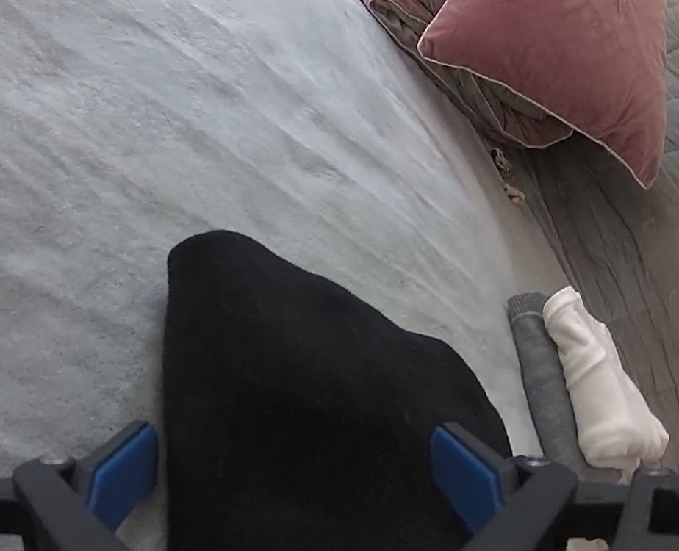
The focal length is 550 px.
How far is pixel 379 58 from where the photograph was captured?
2.086 feet

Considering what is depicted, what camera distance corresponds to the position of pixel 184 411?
0.489ft

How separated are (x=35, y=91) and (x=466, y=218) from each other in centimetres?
45.5

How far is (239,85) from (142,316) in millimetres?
189

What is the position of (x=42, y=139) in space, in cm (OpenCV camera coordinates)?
(-10.3, -4.9, 16.9)

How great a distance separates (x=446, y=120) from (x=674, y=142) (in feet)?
1.790

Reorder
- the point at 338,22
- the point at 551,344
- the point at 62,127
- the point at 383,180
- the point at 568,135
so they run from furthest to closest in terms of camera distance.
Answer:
the point at 568,135 > the point at 338,22 > the point at 551,344 > the point at 383,180 > the point at 62,127

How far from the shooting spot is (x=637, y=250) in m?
0.863

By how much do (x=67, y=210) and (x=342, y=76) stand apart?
36.0 cm

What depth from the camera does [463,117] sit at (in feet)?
3.016

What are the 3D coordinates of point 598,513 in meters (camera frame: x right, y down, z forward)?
(0.049, 0.043, 0.086)

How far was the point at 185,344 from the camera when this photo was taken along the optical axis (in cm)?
16.2

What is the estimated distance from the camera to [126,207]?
7.46 inches

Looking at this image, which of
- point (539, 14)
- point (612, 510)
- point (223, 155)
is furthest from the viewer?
point (539, 14)

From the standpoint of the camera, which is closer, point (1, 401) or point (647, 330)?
point (1, 401)

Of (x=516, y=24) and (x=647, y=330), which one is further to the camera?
(x=647, y=330)

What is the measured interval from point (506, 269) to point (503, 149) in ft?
1.666

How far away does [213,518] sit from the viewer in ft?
0.448

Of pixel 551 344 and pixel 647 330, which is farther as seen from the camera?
pixel 647 330

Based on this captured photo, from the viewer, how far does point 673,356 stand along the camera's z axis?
29.36 inches

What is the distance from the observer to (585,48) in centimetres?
66.3

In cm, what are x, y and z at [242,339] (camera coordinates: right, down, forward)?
(-2.9, 1.9, 16.2)

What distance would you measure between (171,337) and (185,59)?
0.590ft
